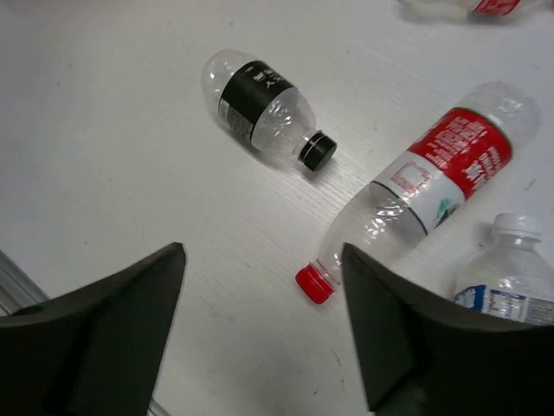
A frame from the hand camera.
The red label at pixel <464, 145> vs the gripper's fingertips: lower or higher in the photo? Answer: In the photo, the red label at pixel <464, 145> appears higher than the gripper's fingertips.
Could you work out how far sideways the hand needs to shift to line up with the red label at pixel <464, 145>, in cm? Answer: 14.3 centimetres to the right, approximately.
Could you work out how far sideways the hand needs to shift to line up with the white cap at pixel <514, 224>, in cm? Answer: 18.6 centimetres to the right, approximately.
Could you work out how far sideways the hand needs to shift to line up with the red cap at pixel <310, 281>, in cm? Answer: 3.2 centimetres to the right, approximately.
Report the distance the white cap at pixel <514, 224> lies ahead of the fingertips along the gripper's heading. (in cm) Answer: Approx. 7.3 centimetres.
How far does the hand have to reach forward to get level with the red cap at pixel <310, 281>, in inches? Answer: The red cap at pixel <310, 281> is 1.9 inches ahead.
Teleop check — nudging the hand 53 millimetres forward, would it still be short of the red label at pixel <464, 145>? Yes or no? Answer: yes
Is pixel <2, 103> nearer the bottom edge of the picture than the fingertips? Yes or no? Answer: No.
